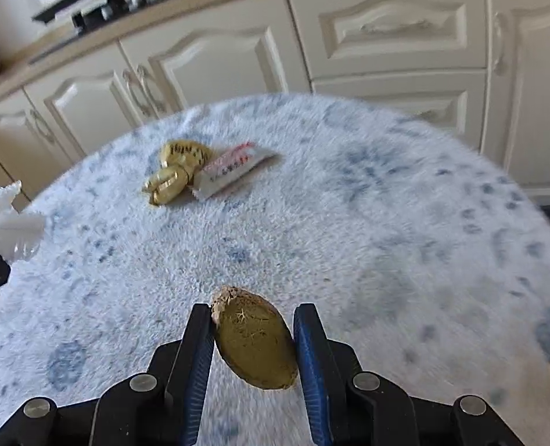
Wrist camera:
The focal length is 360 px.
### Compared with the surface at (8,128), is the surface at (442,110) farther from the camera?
No.

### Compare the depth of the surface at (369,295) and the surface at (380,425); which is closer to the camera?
The surface at (380,425).

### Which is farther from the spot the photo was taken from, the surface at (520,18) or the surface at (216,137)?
The surface at (520,18).

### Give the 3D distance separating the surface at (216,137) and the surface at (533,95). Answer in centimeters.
Approximately 75.7 cm.

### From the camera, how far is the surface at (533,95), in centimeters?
Approximately 63.8 cm.

